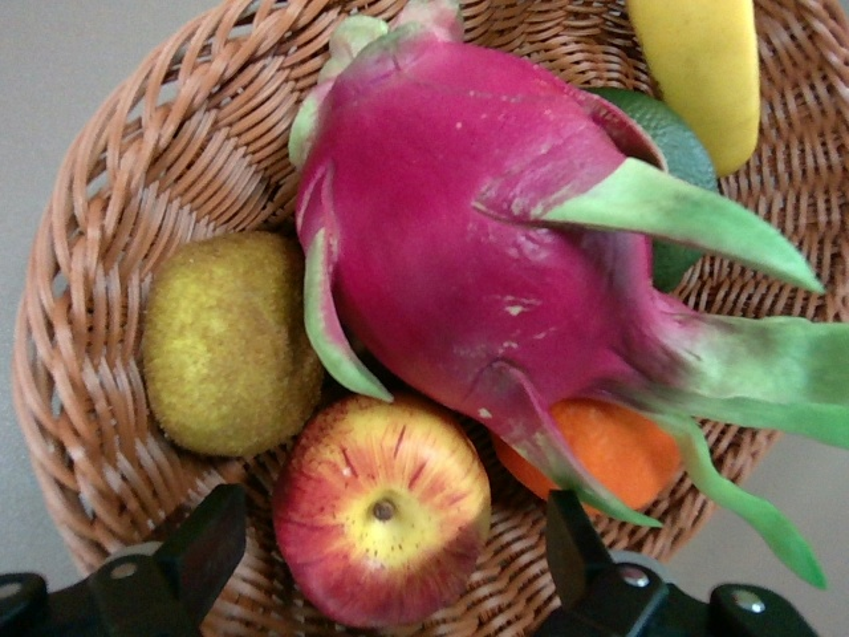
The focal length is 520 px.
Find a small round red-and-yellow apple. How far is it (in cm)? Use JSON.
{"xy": [382, 524], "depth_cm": 15.5}
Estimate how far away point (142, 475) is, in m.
0.144
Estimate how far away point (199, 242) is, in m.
0.150
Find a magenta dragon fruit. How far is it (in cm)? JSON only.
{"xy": [466, 254], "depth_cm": 12.1}
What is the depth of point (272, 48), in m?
0.148
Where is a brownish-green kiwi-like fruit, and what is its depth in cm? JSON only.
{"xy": [230, 343], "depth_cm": 13.8}
